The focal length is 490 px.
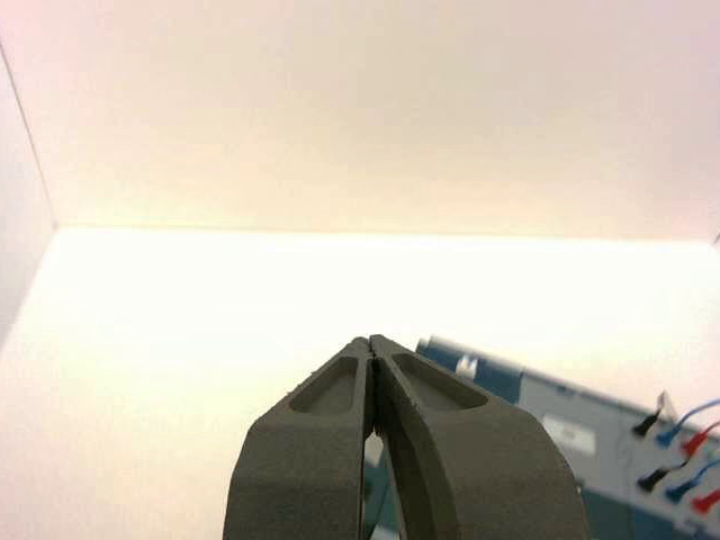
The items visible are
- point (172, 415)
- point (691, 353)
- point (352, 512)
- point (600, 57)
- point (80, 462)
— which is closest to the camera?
point (352, 512)

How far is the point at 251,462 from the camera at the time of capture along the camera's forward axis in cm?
7.1

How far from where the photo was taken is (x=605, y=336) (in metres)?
0.690

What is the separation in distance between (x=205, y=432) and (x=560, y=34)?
61.8cm

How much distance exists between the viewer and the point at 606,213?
0.811 meters

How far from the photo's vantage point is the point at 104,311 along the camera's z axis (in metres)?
0.590

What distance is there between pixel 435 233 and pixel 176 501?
0.534 m

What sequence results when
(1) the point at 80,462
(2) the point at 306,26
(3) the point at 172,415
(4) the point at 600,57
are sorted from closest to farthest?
1. (1) the point at 80,462
2. (3) the point at 172,415
3. (2) the point at 306,26
4. (4) the point at 600,57

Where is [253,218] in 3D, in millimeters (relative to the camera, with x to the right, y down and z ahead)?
(-160, -77, 728)

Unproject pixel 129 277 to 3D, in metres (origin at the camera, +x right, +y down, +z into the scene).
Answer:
(-0.308, 0.010, 0.638)

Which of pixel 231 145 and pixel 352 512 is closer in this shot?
pixel 352 512

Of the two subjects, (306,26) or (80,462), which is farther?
(306,26)

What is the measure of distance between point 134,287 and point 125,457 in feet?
0.780

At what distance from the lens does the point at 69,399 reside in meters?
0.498

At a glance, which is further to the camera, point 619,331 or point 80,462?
point 619,331

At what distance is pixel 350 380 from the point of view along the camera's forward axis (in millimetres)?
103

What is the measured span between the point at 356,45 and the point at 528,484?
58.9 centimetres

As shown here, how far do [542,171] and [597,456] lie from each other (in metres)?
0.431

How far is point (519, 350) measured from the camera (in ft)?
2.120

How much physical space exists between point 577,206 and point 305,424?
80.4cm

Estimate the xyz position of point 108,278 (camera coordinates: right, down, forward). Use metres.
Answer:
(-0.334, 0.011, 0.630)

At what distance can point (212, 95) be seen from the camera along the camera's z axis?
59.5cm

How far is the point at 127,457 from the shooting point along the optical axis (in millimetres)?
464
